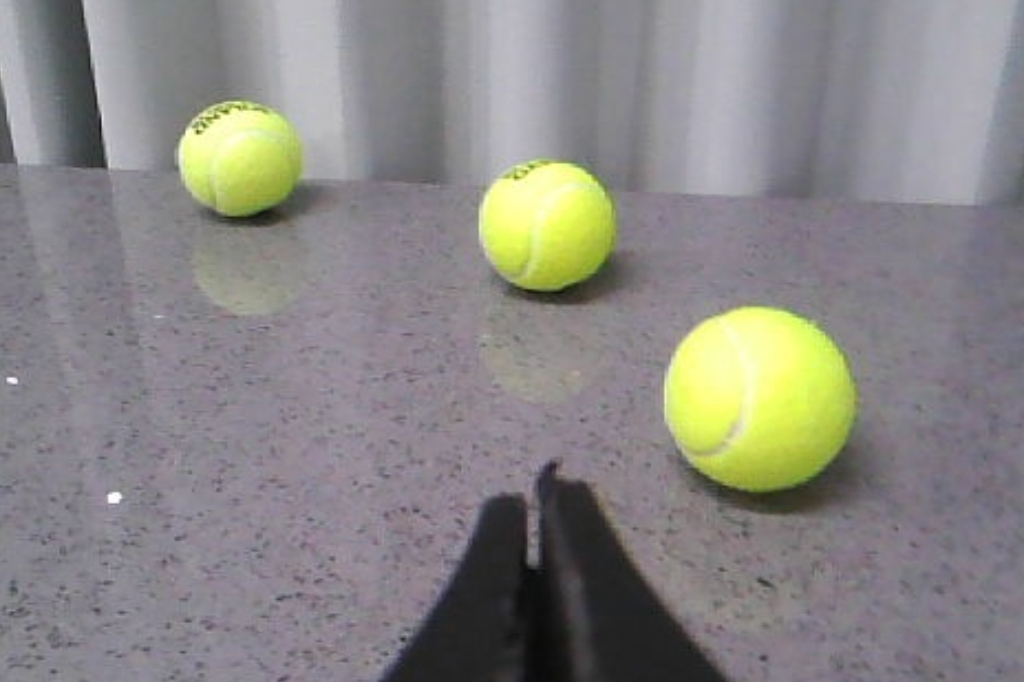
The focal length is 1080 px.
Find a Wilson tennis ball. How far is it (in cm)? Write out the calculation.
Location: (241, 153)
Edges: (179, 158), (301, 158)
Size in pixels = 301 - 179 = 122 px
Physical size ≈ 6.7 cm
Depth = focal length × physical size / size in pixels = 1080 × 6.7 / 122 = 59.3 cm
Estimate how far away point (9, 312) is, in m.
0.53
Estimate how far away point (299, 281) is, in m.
0.56
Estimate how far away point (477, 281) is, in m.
0.57
